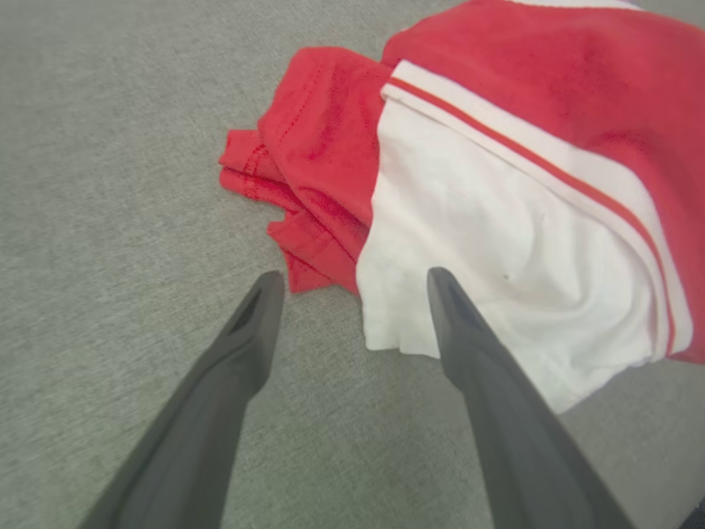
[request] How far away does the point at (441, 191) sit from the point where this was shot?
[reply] roughly 141 mm
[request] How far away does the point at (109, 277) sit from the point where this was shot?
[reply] roughly 153 mm
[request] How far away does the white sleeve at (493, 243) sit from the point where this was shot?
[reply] roughly 131 mm
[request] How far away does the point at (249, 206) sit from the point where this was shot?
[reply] roughly 170 mm
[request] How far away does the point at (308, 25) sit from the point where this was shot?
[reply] roughly 224 mm
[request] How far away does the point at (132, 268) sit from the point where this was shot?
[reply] roughly 155 mm
